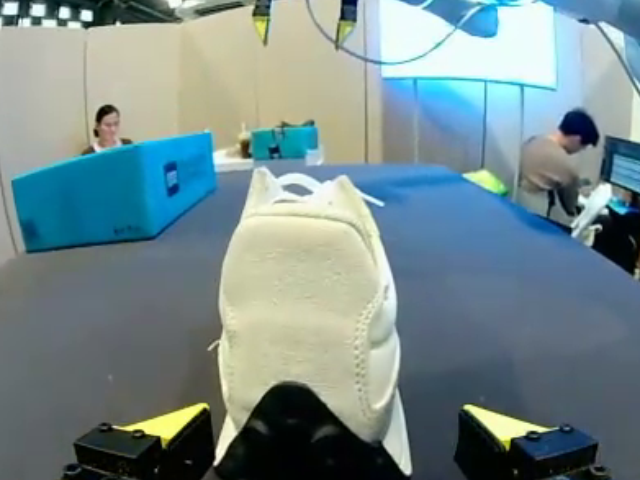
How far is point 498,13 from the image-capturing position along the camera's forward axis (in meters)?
0.649

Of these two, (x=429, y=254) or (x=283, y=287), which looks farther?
(x=429, y=254)

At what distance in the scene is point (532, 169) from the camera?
5.316ft

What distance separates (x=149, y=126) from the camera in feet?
7.842

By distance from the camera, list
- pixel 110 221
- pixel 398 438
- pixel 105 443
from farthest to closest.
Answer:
pixel 110 221 → pixel 398 438 → pixel 105 443

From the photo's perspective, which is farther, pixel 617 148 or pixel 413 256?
pixel 617 148

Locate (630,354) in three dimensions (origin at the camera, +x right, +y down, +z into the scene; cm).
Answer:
(24.7, 8.2, 18.0)

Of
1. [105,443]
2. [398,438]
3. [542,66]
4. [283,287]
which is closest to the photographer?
[105,443]

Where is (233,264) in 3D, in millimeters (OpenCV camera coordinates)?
(-25, 7, 96)

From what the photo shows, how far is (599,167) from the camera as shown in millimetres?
1987

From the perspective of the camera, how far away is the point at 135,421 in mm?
160

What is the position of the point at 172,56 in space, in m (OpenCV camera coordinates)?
(-1.202, -1.525, 2.366)

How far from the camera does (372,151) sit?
2340mm

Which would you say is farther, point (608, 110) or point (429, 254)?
point (608, 110)

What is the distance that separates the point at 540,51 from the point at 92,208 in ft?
6.663

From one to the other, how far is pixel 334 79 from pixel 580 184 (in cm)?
170.5

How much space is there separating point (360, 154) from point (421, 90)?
2.037 ft

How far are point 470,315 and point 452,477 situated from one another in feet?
0.504

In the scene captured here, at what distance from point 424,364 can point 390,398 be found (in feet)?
0.346

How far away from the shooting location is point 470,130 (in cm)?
208.9

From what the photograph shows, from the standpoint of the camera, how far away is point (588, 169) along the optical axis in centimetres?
202.0

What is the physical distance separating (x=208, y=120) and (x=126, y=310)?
8.385 ft

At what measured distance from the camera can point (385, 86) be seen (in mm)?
2172
